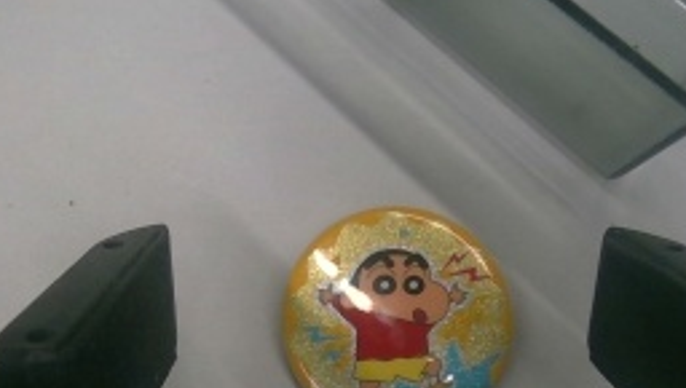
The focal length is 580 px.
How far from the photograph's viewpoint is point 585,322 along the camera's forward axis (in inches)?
4.60

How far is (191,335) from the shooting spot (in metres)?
0.118

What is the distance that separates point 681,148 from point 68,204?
0.133 meters

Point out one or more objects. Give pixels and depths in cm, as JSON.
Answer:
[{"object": "round yellow badge", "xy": [400, 319], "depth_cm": 10.9}]

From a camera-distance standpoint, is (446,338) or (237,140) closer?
(446,338)

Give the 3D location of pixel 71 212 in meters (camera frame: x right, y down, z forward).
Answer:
(-0.060, 0.004, 0.126)

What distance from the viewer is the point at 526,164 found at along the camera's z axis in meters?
0.126

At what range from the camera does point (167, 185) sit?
127 millimetres

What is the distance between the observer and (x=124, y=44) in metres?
0.136

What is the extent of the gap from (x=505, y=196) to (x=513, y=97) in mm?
21

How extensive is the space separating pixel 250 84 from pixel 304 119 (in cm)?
1.5

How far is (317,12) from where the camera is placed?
0.137 meters

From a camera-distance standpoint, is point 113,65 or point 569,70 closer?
point 569,70

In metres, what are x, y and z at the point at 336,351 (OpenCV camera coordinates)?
(-0.001, 0.030, 0.110)

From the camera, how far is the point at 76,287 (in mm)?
70

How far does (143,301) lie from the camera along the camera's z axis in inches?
3.11

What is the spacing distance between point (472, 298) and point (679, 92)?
48 mm
